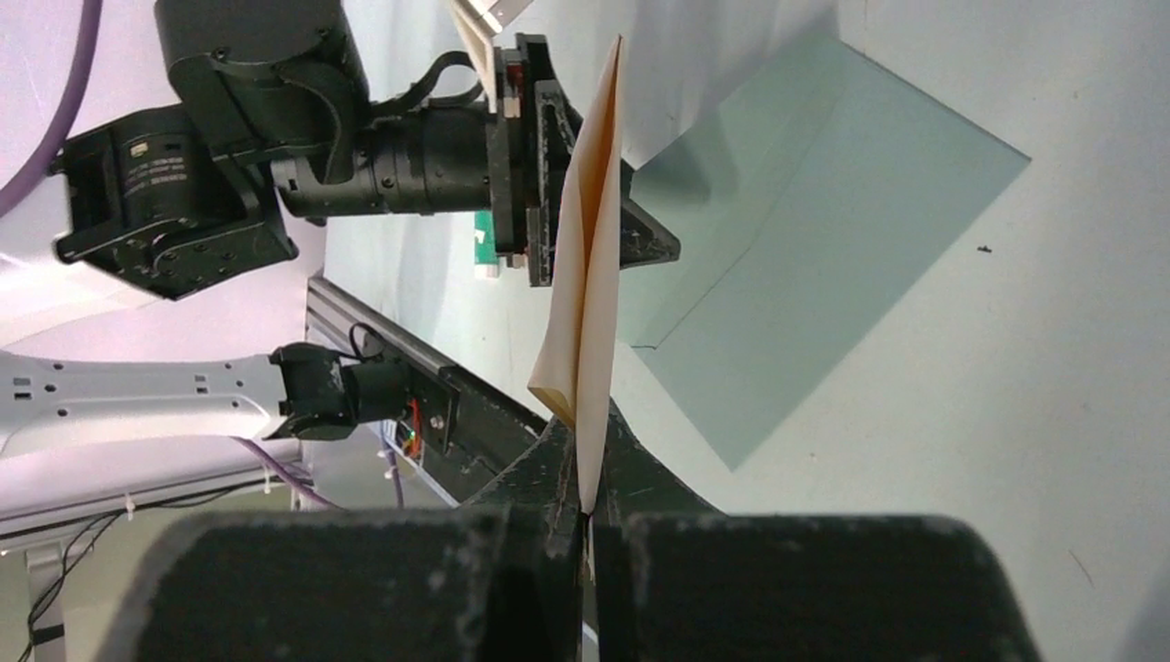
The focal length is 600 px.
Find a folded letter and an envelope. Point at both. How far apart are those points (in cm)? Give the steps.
Folded letter: at (585, 276), depth: about 10.4 cm
Envelope: at (828, 222), depth: about 31.0 cm
Gap in the image plane: about 13.5 cm
Depth gap = 31.0 - 10.4 = 20.6 cm
Total distance = sqrt(gap in the image plane^2 + depth gap^2) = sqrt(13.5^2 + 20.6^2) = 24.6 cm
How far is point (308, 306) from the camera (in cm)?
85.2
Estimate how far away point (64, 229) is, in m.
0.264
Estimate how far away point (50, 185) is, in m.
0.268
